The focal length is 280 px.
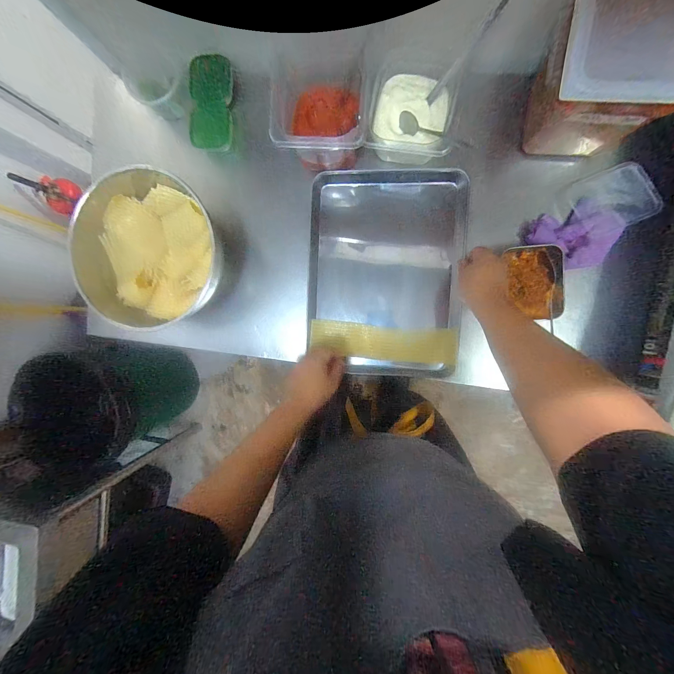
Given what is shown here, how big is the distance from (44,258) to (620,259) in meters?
1.880

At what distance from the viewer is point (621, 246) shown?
526mm

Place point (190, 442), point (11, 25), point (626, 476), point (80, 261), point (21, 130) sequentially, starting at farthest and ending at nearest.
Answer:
point (190, 442), point (21, 130), point (11, 25), point (80, 261), point (626, 476)

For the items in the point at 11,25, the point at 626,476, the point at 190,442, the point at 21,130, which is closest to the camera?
the point at 626,476

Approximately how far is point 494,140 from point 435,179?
0.548 ft

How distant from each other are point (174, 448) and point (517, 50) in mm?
1795

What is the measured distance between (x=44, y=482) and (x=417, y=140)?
5.297 ft

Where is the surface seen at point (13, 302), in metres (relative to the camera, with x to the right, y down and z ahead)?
(-1.243, -0.131, 1.090)

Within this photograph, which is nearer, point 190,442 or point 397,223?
point 397,223

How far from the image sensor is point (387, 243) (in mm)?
593

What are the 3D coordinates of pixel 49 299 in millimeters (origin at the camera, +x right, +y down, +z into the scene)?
(-1236, -161, 1222)

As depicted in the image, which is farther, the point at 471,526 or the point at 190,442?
the point at 190,442

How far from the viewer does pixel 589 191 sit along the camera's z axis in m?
0.511

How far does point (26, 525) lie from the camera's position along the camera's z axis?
40.54 inches

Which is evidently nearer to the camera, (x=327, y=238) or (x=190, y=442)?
(x=327, y=238)

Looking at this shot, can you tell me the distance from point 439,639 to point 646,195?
0.728 m

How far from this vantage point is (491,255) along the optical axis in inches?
18.68

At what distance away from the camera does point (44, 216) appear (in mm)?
1153

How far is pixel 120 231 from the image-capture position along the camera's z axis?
1.954 feet

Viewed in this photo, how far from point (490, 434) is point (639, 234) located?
0.955 metres

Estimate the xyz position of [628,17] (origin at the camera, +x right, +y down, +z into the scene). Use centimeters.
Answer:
(39.6, -43.5, 38.7)

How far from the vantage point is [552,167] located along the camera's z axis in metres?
0.533

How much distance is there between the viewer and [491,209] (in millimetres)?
624
